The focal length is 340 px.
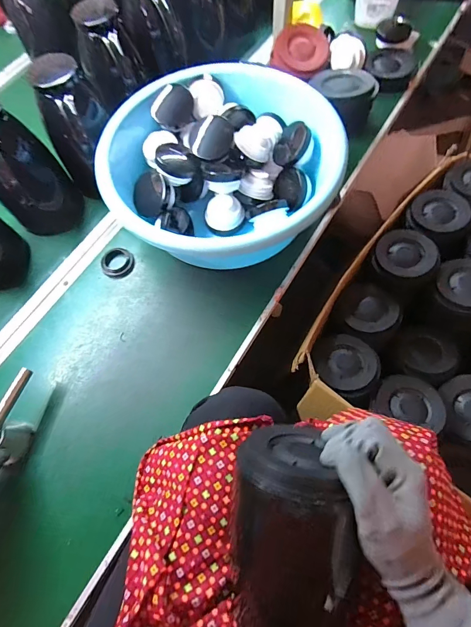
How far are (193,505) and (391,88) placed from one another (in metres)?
0.89

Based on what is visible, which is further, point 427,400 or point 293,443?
point 427,400

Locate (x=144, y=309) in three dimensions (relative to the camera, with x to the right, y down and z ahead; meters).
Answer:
(-0.156, -0.007, 0.589)

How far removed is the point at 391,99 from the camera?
2.477ft

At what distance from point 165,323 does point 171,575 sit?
1.128ft

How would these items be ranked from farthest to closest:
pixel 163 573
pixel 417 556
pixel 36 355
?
pixel 36 355
pixel 163 573
pixel 417 556

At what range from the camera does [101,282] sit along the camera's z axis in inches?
24.07

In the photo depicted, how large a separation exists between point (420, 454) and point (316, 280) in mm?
639

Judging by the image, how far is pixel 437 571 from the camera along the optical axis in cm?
26.7

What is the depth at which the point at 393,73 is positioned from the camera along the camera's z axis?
754mm

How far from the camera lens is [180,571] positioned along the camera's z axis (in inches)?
13.98

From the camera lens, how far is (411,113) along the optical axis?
184.7 cm

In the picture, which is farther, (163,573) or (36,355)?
(36,355)

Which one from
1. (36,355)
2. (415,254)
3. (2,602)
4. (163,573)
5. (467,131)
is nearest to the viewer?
(163,573)

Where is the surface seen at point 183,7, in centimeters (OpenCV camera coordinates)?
(-11.0, -64.4, 72.4)

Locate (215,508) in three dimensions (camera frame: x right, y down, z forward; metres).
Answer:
(-0.021, 0.211, 0.372)

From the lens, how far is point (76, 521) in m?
0.48

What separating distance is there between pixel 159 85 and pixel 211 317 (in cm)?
40.9

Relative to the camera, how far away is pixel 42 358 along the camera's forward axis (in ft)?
1.87

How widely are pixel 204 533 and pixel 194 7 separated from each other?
96.1cm

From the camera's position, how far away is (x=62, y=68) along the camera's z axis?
53.1 cm

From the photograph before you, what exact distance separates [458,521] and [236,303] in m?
0.41

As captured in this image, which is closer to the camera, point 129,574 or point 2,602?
point 129,574
